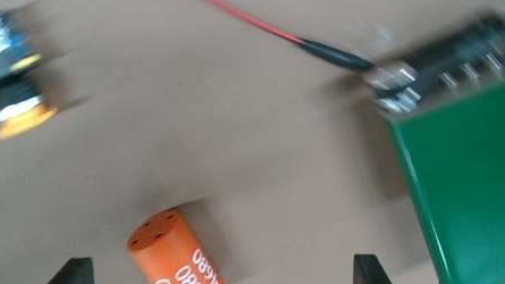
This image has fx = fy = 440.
- Give the lateral move that would center the gripper on the orange cylinder at pixel (163, 247). Use cm. Format: JSON Use signs: + is right.
- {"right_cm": -5.4}
- tcp to the orange cylinder at pixel (163, 247) along the approach axis, how far
Use cm. Format: JSON
- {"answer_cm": 14.4}
